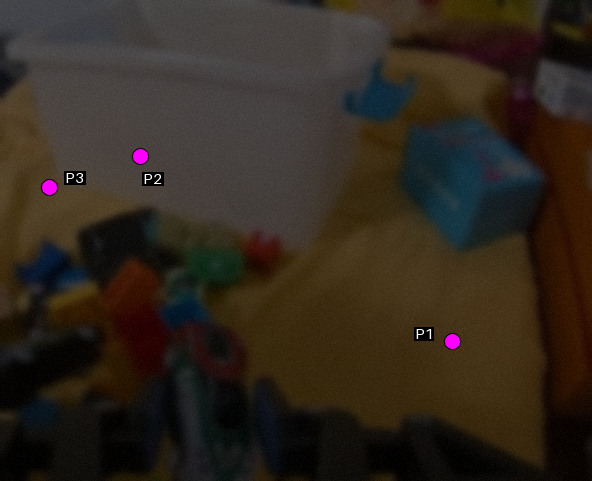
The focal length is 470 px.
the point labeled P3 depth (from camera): 384 millimeters
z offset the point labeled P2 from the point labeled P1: 47 millimeters
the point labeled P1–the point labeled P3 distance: 354 millimeters
